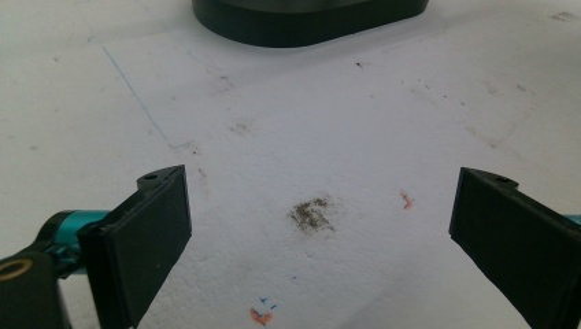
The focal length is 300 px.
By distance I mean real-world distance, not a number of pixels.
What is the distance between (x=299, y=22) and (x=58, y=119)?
18.7cm

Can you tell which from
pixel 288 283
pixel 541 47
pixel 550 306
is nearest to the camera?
pixel 550 306

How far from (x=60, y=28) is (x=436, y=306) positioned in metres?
0.33

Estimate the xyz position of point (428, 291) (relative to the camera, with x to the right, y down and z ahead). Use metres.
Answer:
(0.064, 0.059, 0.137)

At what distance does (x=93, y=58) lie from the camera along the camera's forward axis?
22.1cm

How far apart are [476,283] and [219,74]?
20.7cm

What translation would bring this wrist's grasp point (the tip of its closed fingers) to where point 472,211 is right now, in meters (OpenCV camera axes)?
(0.045, 0.007, -0.024)

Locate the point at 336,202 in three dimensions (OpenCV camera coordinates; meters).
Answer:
(0.025, 0.021, 0.163)

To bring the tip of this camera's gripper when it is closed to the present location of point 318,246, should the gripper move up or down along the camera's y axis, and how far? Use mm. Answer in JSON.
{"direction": "down", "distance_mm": 32}

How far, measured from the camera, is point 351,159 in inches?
7.25

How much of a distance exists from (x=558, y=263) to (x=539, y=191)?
0.16 metres

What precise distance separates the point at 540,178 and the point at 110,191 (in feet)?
0.85

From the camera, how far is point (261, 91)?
218 mm

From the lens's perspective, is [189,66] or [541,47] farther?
[541,47]

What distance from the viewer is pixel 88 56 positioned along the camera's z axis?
0.22 meters

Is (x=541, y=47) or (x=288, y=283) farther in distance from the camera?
(x=541, y=47)

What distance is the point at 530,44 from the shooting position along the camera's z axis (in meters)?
0.33

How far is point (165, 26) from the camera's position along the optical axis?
262mm

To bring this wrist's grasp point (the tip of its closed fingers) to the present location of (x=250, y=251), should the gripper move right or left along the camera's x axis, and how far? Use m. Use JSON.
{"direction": "left", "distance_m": 0.029}

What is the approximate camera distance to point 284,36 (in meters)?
0.25

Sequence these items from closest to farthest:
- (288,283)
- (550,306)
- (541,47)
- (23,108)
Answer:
(550,306), (288,283), (23,108), (541,47)

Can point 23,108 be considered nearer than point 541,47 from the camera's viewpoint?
Yes

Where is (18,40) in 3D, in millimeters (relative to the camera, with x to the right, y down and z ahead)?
(-206, -94, 224)

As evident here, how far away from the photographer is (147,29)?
25.5 cm

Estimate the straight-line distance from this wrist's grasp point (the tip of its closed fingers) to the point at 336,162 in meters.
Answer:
0.07

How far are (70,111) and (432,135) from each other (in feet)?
0.78

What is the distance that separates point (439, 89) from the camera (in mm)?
248
